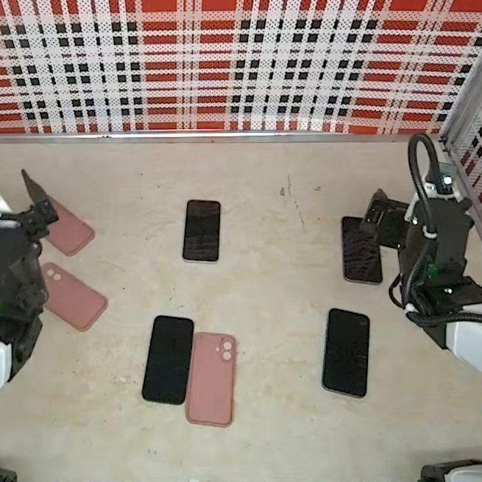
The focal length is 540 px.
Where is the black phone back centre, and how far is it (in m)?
(201, 220), 1.069 m
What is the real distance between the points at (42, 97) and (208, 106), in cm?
37.8
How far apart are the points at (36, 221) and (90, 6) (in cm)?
48.8
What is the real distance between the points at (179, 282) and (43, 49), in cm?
54.5
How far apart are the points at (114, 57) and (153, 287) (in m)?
0.482
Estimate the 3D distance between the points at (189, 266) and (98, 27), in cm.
50.0
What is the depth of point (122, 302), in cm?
97.7
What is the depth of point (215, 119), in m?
1.273
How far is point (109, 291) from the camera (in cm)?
98.9
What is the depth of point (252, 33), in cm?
108.6
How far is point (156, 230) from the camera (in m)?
1.072
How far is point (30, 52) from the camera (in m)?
1.109
